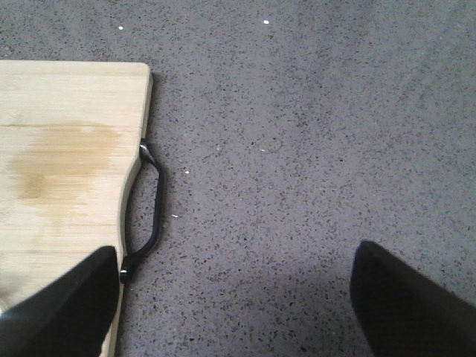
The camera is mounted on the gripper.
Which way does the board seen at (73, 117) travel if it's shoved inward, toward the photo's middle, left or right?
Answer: right
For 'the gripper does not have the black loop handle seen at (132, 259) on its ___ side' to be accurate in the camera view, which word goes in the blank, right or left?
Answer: right
